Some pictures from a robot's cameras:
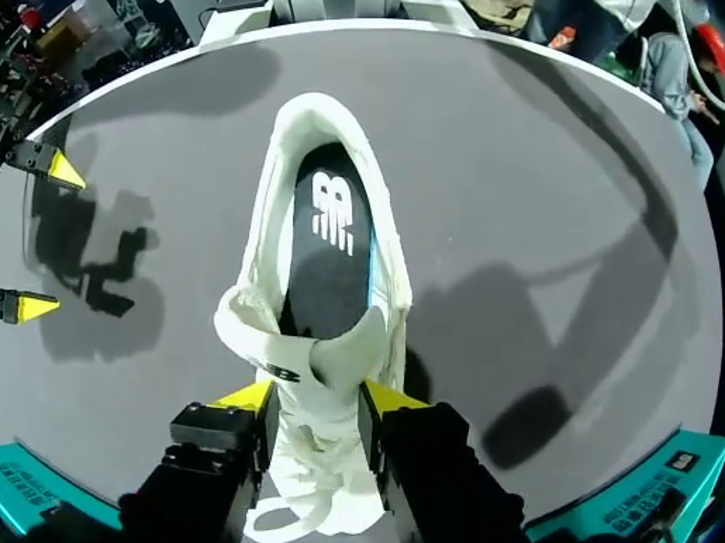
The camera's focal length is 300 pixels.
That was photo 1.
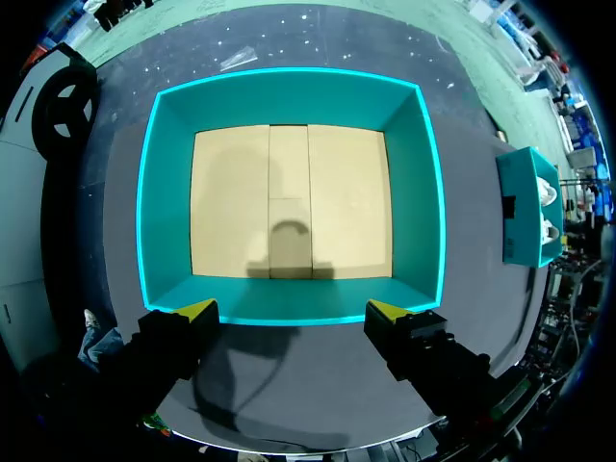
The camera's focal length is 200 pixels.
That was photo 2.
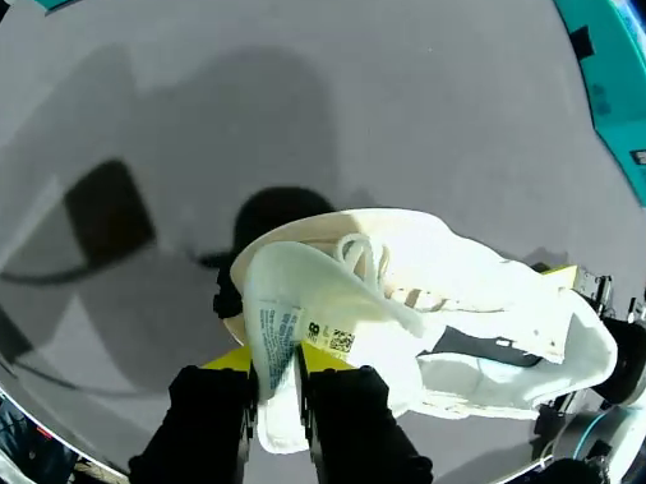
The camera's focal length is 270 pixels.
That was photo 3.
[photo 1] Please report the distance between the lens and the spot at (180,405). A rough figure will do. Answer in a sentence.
The photo places the spot at (180,405) at a depth of 21 centimeters.
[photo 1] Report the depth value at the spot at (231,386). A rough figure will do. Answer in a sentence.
The range from the camera to the spot at (231,386) is 22 centimeters.
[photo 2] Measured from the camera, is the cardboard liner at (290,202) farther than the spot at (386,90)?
Yes.
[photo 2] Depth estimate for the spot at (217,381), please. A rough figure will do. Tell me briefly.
The depth of the spot at (217,381) is 33 centimeters.
